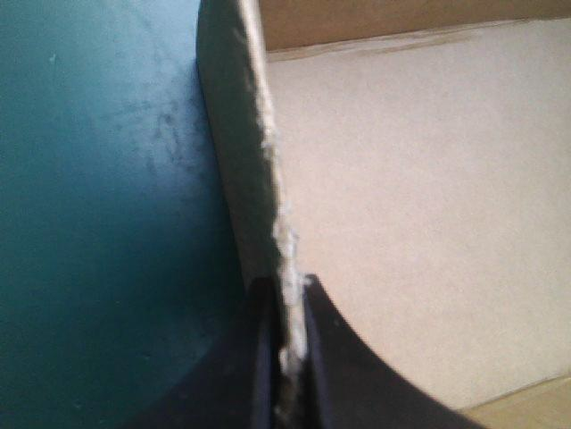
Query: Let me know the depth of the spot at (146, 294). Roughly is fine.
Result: About 7 in.
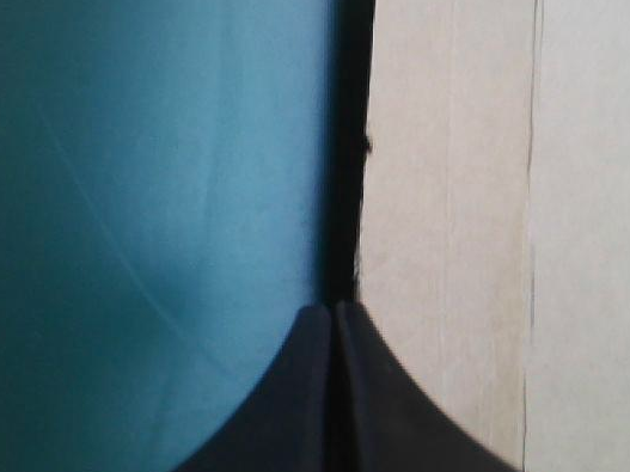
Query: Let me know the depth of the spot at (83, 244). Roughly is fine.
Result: About 9 in.
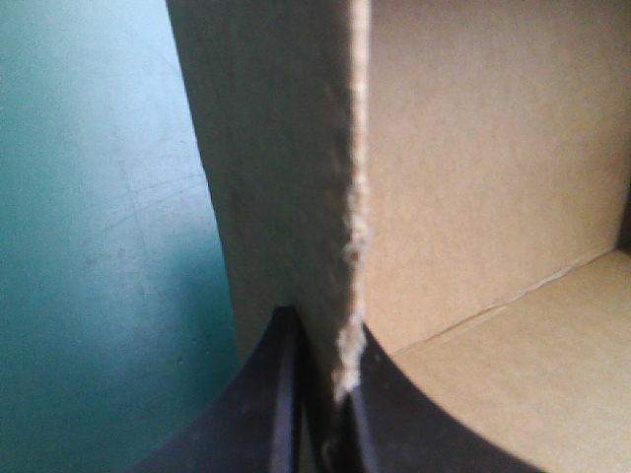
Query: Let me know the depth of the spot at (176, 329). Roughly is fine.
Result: About 12 in.
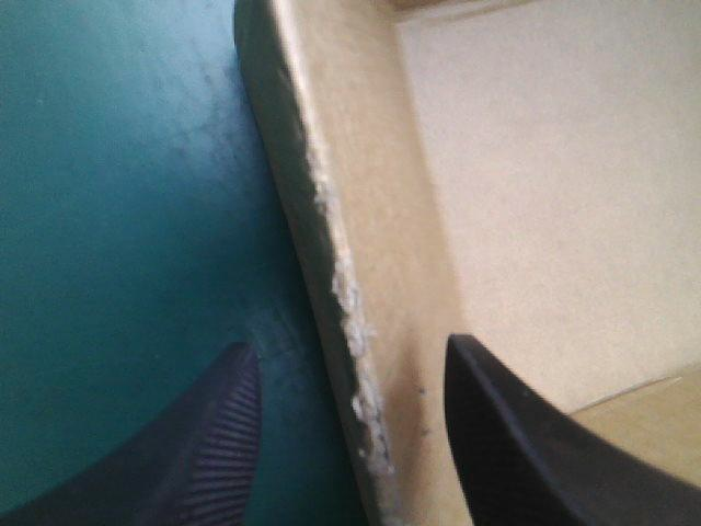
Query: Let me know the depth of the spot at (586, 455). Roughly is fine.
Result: About 3 in.
